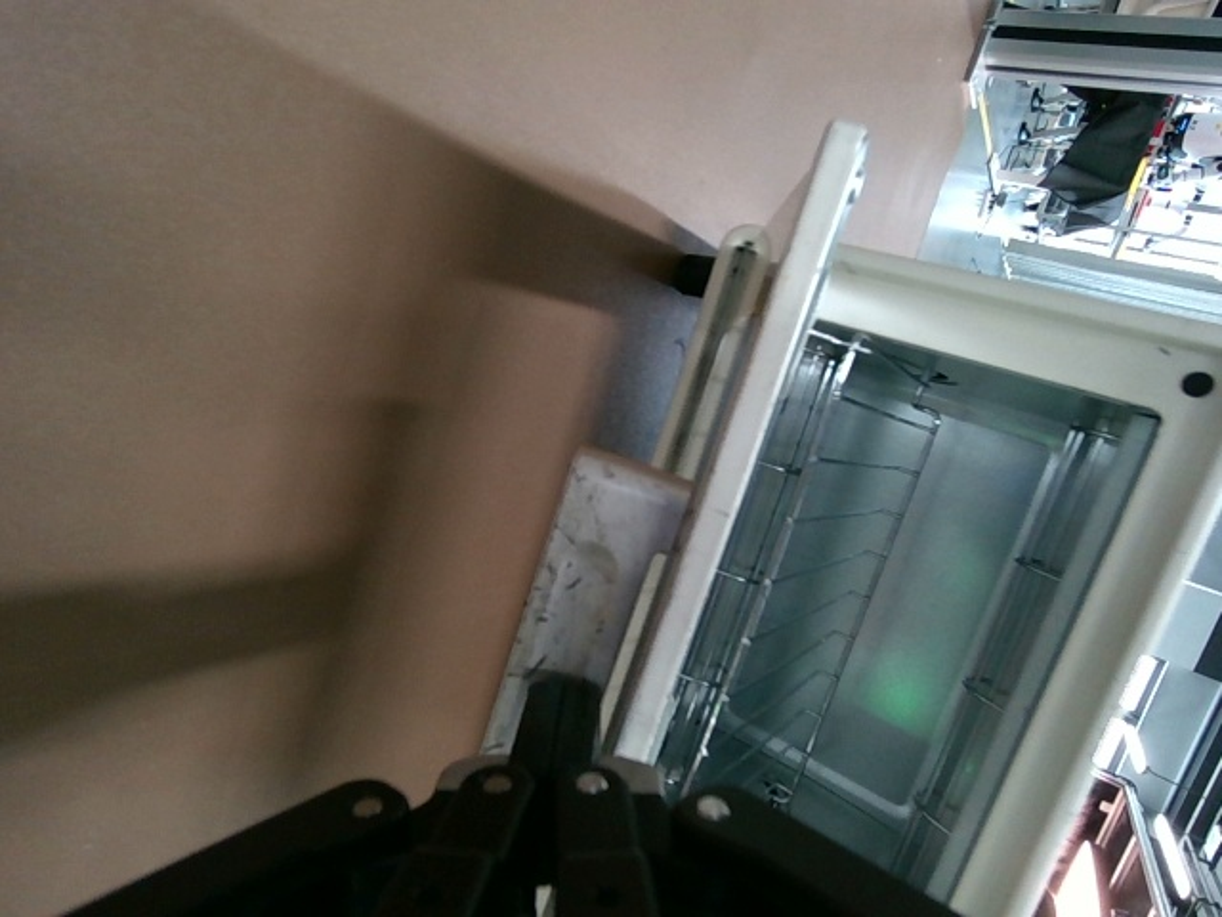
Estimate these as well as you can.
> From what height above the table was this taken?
0.160 metres
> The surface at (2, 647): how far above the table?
0.000 metres
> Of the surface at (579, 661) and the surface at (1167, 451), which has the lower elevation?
the surface at (579, 661)
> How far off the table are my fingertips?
0.096 metres
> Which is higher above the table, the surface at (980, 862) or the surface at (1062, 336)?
the surface at (980, 862)
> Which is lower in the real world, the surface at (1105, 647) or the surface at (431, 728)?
the surface at (431, 728)
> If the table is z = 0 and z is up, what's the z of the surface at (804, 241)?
0.111 metres
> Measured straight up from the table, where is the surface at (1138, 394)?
0.176 metres
